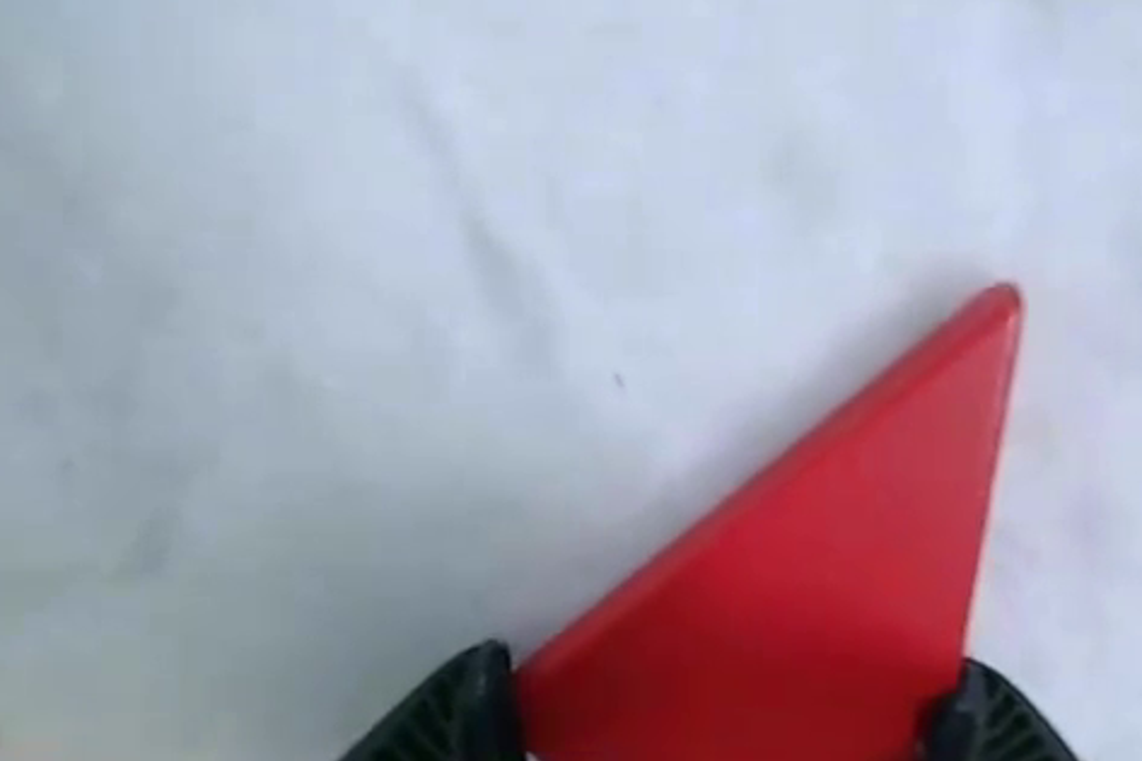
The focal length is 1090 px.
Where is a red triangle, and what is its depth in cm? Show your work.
Position in the image: (732, 701)
Edges: (591, 611), (958, 675)
Apparent size = √((958 - 591)² + (675 - 611)²) = 373 px
Actual size ≈ 4.0 cm
Depth = focal length × actual size / apparent size = 1090 × 4.0 / 373 = 11.7 cm
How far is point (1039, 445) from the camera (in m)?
0.110
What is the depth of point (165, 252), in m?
0.108
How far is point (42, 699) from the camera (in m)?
0.130
